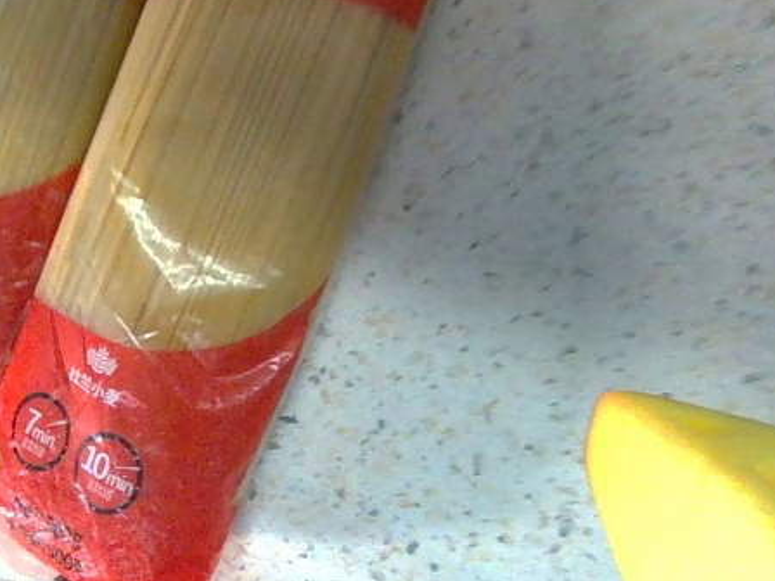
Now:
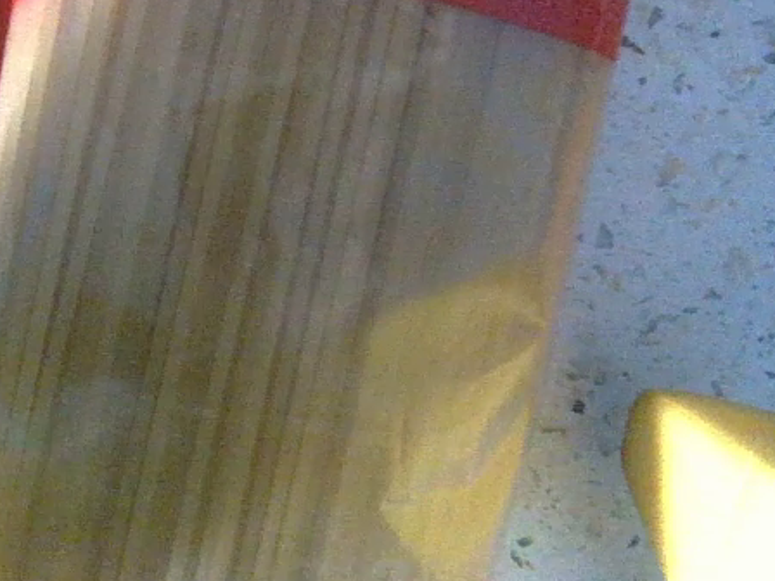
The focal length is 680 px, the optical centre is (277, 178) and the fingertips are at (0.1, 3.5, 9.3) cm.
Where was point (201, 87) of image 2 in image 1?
[219, 20]
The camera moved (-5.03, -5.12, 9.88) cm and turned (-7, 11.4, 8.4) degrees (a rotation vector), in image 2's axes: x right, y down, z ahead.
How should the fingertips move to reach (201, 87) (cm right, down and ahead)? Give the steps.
Same point in image 1: (219, 20)
Lens distortion: small
Without the rotation = (219, 20) rotated by (7, -11.4, -8.4) degrees = (43, -58)
Disparity in x = 43 − 201 = -158 px
Pixels from centre = 43 − 277 = -234 px
Depth = (focal length × move right − pixels from centre × move ahead) / disparity = (680 × (-5.03) − (-234) × 9.88) / (-158) = (-3420.4 − (-2311.92)) / (-158) = -1108.48 / (-158) = 7.0 cm
Right of the camera = (x − centre x) × depth / focal length = (201 − 277) × 7.0 / 680 = -0.8 cm
Down from the camera = (y − centre y) × depth / focal length = (87 − 178) × 7.0 / 680 = -0.9 cm
From the fingertips = (right, down, depth) − fingertips = (-0.8, -0.9, 7.0) − (0.1, 3.5, 9.3) = (-0.9, -4.4, -2.3) cm
Would closing now pinch that exact spot? no
